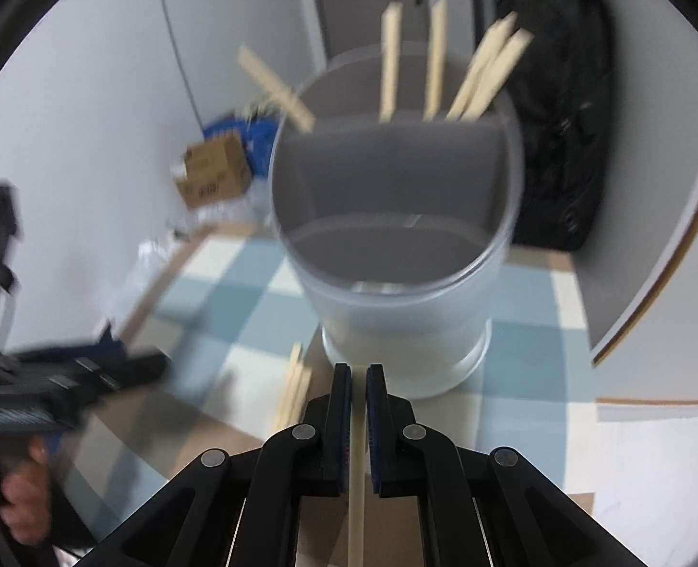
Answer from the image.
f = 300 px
Which one is more in the foreground, the surface at x=240, y=94 or the surface at x=479, y=406? -> the surface at x=479, y=406
How far is the surface at x=573, y=153 from me, looking through this camera? -> 0.236 metres
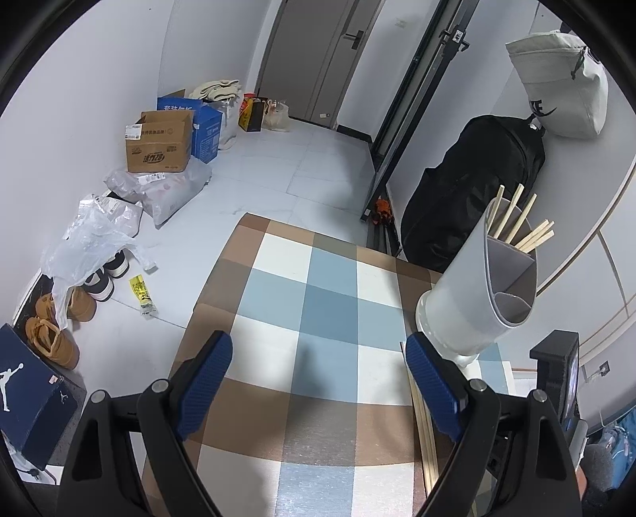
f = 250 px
Which one is more in the foreground, the surface at x=505, y=255 or the surface at x=374, y=278? -> the surface at x=505, y=255
How far is the surface at x=488, y=317 from me, looking through this camera? -> 0.184 metres
